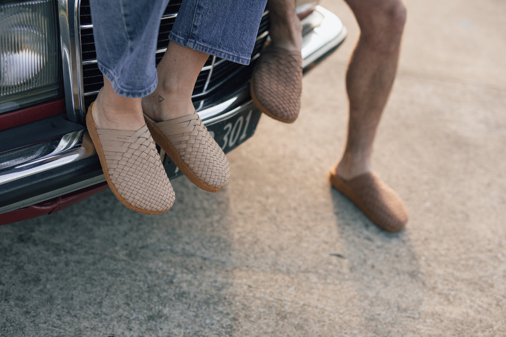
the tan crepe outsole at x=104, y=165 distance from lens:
1006 mm
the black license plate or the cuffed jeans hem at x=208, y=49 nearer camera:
the cuffed jeans hem
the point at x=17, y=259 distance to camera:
1201 mm
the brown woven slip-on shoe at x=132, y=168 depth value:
1007 mm
